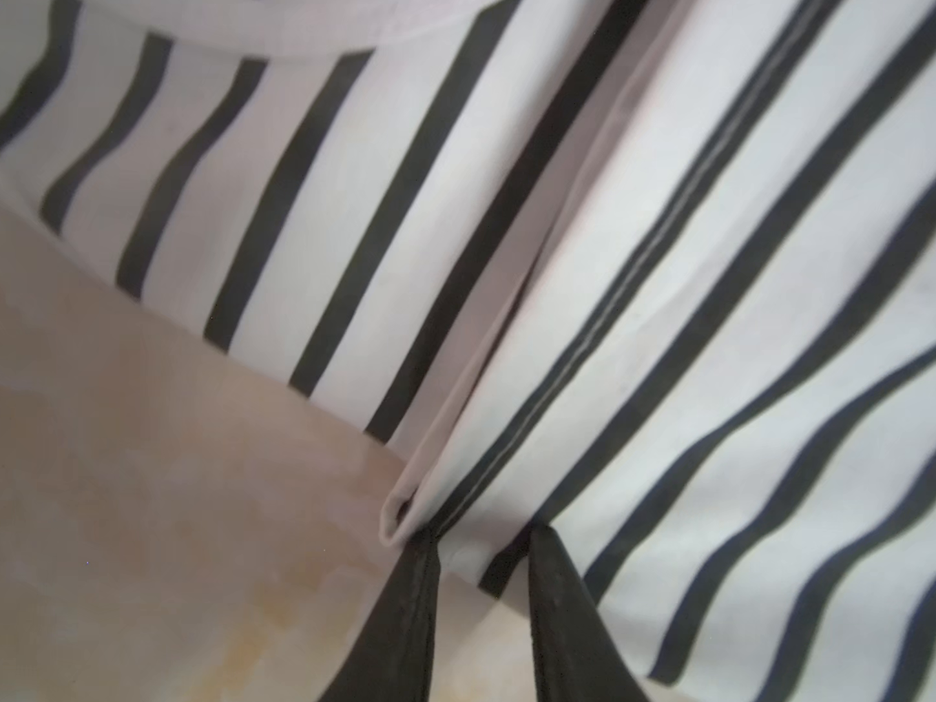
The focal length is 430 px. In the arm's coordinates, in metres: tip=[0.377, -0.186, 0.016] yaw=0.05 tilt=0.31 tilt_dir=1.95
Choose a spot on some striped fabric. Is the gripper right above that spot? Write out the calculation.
Striped fabric: at (705, 147)
Going straight down, the gripper lands at: (471, 559)
Error right in the image ~ 0.037 m
Error up in the image ~ 0.078 m
Image right, in the arm's axes = (cos(yaw), sin(yaw)) = (cos(0.05), sin(0.05)) = (0.999, 0.050)
Image up, in the arm's axes = (-sin(yaw), cos(yaw)) = (-0.050, 0.999)
Move = error right * image right + error up * image up = 0.037 * (0.999, 0.050) + 0.078 * (-0.050, 0.999) = (0.033, 0.080) m
New position = tip + move = (0.377, -0.186) + (0.033, 0.080) = (0.410, -0.106) m
Length of the move = sqrt(0.033**2 + 0.080**2) = 0.087 m
Lined up (within 0.02 m)? 0.087 >= 0.02, so no
